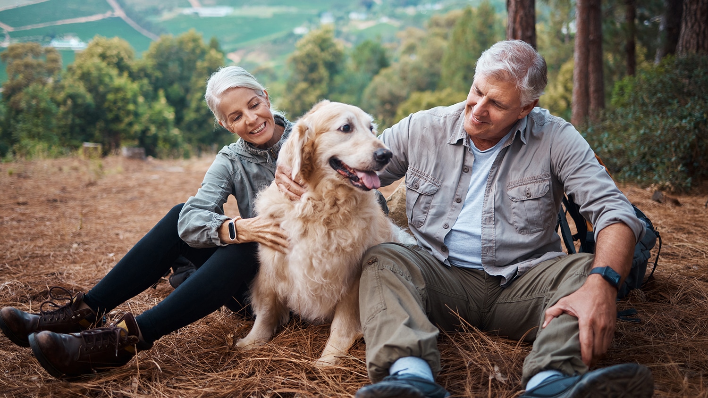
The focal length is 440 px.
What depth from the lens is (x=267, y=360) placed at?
233cm

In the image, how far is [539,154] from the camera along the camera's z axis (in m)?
2.45

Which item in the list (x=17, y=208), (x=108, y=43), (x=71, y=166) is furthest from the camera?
(x=108, y=43)

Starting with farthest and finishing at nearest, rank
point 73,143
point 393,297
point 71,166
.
point 73,143, point 71,166, point 393,297

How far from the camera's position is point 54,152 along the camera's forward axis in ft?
43.3

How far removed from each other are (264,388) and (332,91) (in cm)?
4978

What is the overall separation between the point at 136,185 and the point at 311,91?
39651mm

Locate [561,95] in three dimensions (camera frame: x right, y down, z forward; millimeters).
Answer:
(10524, -5232, 22125)

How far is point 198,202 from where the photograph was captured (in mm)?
2551

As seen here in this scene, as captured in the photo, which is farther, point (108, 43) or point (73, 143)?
point (108, 43)

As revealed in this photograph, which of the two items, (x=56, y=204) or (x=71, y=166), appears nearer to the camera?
(x=56, y=204)

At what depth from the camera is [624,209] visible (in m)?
2.09

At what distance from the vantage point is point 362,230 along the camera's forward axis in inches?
94.7

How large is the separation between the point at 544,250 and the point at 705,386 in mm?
907

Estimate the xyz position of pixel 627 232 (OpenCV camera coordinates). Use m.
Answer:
(1.29, 0.16, 2.05)

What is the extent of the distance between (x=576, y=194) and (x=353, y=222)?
1189 millimetres

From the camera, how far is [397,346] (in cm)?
182

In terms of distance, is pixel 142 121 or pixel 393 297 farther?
pixel 142 121

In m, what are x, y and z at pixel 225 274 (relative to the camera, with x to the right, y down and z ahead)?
(-0.70, 0.41, 2.39)

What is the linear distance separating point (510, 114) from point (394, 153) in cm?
73

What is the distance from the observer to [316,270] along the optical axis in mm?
2361

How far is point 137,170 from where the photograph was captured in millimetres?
11836

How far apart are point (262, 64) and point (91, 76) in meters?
52.0
